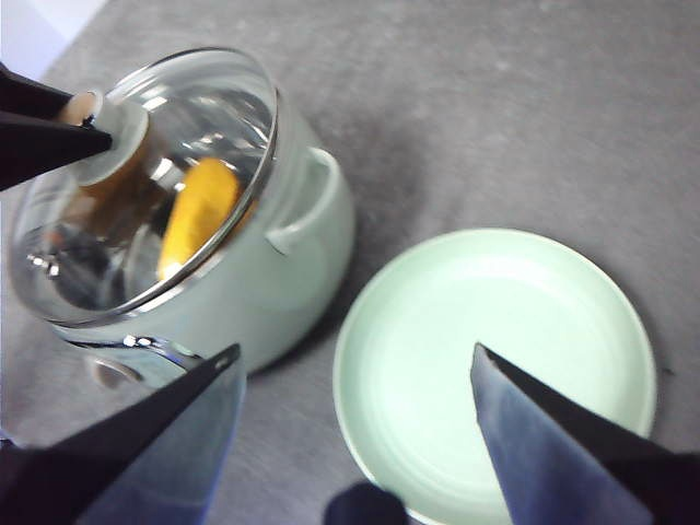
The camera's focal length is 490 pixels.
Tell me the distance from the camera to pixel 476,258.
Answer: around 37.2 cm
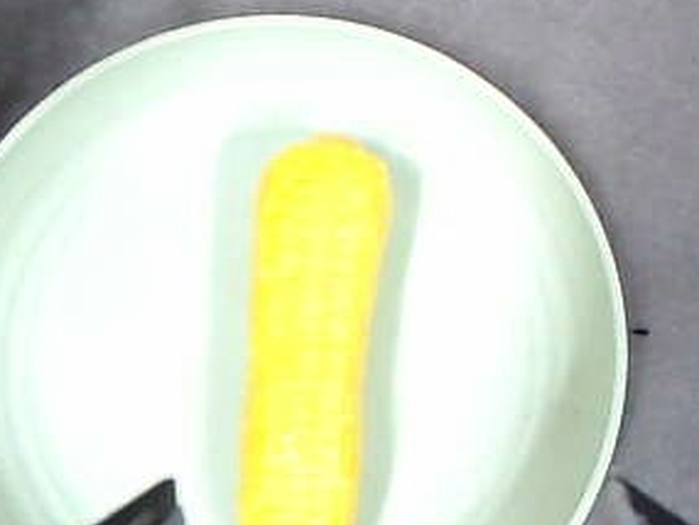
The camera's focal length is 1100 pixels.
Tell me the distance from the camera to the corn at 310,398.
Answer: around 29.9 cm
